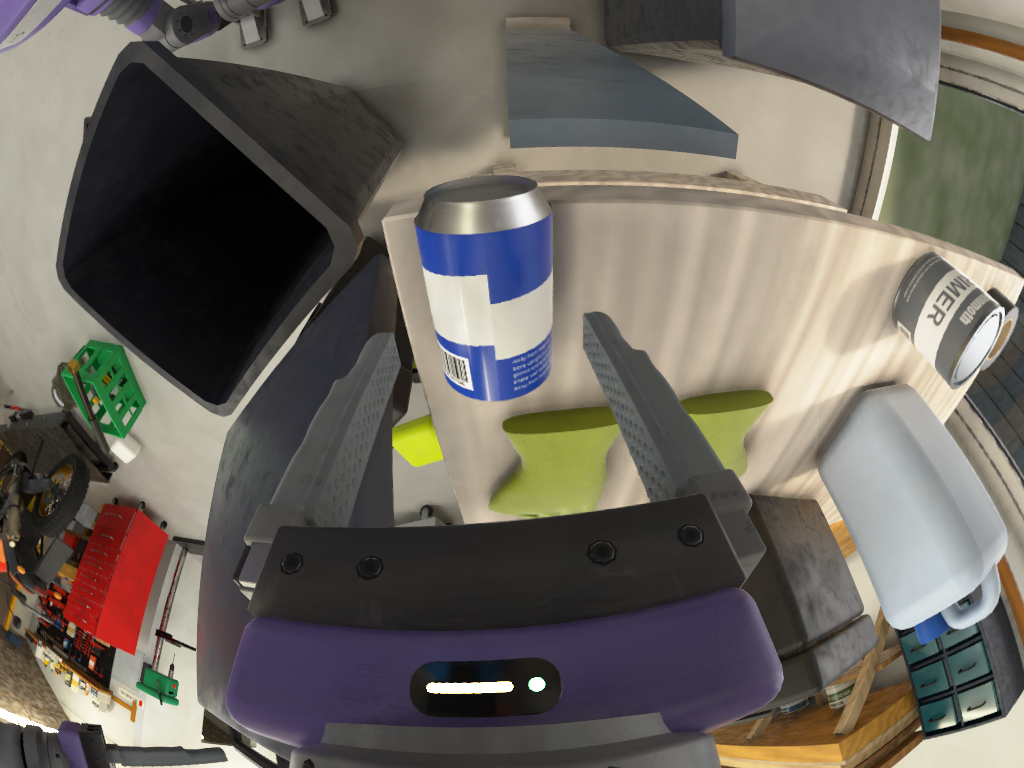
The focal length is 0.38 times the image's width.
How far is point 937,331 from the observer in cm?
20.3

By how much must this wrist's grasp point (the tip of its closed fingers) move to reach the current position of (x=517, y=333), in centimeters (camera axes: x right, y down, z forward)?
(1.2, -0.5, 2.2)

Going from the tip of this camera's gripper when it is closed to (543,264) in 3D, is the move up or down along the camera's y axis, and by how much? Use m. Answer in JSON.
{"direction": "up", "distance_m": 0.036}

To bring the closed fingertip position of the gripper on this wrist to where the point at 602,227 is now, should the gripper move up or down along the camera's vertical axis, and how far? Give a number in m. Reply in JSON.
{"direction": "up", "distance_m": 0.074}

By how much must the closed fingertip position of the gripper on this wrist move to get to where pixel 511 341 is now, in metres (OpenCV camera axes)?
(0.010, -0.001, 0.024)

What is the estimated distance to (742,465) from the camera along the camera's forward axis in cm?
37.6

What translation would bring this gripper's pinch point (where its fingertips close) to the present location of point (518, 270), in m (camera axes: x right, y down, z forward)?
(0.013, -0.030, 0.001)

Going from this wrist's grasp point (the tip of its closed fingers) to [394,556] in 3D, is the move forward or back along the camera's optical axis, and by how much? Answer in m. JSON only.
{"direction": "back", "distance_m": 0.109}

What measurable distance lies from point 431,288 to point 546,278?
0.183ft

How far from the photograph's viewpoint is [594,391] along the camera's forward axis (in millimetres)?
308

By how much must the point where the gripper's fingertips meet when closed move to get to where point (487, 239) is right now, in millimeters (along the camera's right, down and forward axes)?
(0, -40, -13)

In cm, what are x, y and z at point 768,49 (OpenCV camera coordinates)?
(28.0, -36.5, 24.8)

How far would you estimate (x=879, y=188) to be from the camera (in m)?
0.884

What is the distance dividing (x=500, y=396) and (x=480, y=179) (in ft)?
0.389

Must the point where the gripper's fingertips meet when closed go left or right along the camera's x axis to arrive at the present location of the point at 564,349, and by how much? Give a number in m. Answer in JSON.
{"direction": "right", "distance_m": 0.047}

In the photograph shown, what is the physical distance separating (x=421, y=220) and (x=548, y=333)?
0.089 meters

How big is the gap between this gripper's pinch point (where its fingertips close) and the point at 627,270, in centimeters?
12.2

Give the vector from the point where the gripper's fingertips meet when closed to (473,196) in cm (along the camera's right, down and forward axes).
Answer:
(-0.8, -6.9, 0.2)

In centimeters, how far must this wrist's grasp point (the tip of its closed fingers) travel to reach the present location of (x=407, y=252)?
9.5

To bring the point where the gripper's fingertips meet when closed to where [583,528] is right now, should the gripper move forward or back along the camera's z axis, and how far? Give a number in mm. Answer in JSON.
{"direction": "back", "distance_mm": 107}
